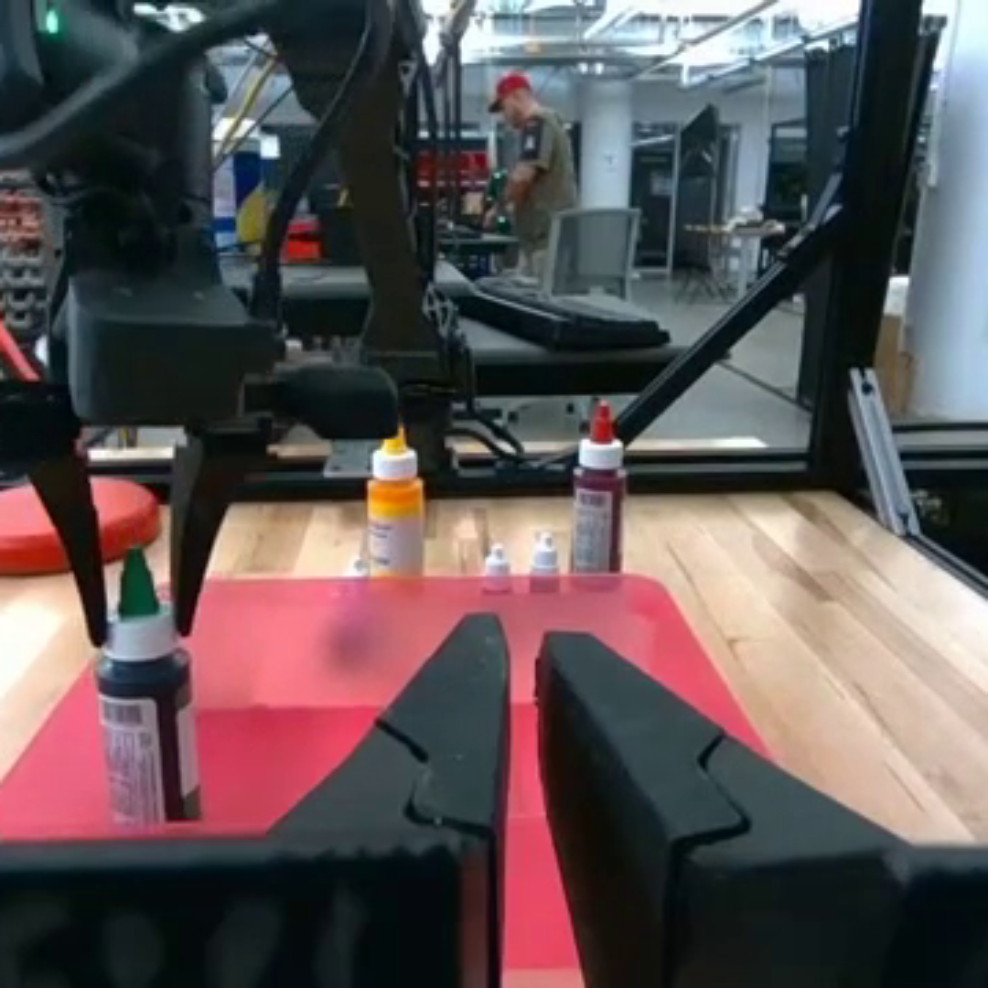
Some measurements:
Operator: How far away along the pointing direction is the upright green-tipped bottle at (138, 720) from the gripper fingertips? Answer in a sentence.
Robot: Along where the gripper points, the separation between its tips and the upright green-tipped bottle at (138, 720) is 195 mm.
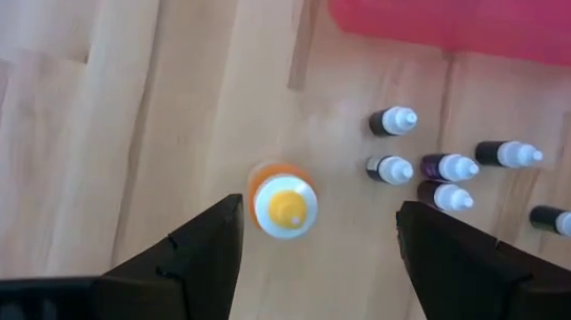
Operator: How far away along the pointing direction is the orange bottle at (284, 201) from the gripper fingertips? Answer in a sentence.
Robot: Along where the gripper points, the separation between its tips and the orange bottle at (284, 201) is 27 mm.
